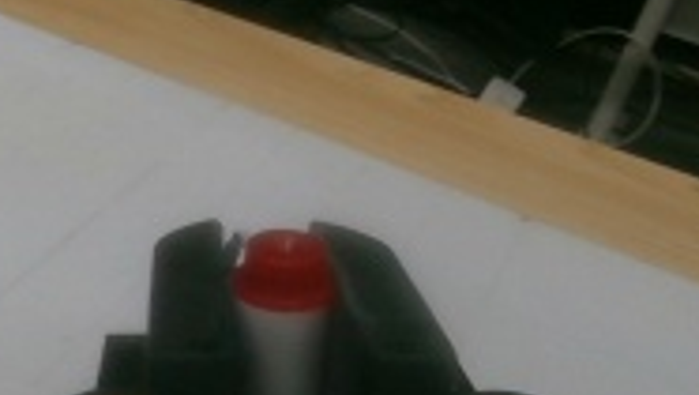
What is the distance between the camera and the point at (x=558, y=370)? A rough figure will do. -> The estimated depth of the point at (x=558, y=370) from the camera is 0.24 m.
Roughly how far is the point at (x=558, y=370) from the point at (x=678, y=351) in the actual scene? A rough figure will do. -> Between the point at (x=558, y=370) and the point at (x=678, y=351), the distance is 0.04 m.
In the actual world, the point at (x=16, y=284) is how far from the point at (x=621, y=385)? A rough figure will do. -> The straight-line distance between the point at (x=16, y=284) and the point at (x=621, y=385) is 0.18 m.
How much more distant from the viewpoint is the point at (x=464, y=193) than the point at (x=678, y=351)? A rough figure will do. -> Measured from the camera, the point at (x=464, y=193) sits behind the point at (x=678, y=351) by 0.05 m.
